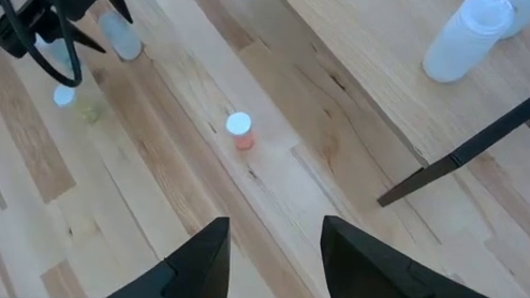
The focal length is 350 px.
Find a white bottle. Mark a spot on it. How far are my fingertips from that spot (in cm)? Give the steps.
Where the fingertips would meet: at (277, 231), depth ≈ 10.9 cm
White bottle: at (480, 21), depth ≈ 21.7 cm
Forward = object depth − fingertip depth = 21.7 − 10.9 = 10.8 cm
Right of the fingertips ≈ 13.8 cm
Down from the fingertips ≈ -11.3 cm
Straight-line distance = √(forward² + right² + down²) = √(10.8² + 13.8² + (-11.3)²) = 20.9 cm
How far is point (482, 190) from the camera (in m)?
0.389
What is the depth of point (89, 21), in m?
0.497
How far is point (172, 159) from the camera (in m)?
0.434
